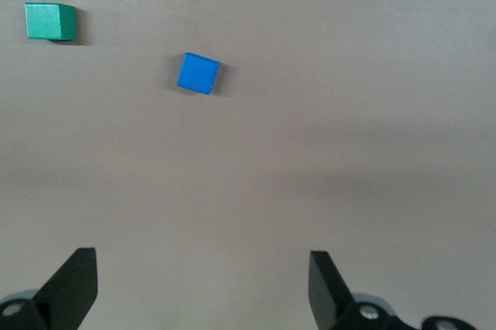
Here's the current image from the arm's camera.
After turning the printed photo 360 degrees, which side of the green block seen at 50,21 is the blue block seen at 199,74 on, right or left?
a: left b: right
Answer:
b
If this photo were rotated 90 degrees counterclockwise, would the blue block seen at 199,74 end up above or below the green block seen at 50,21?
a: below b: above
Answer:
b
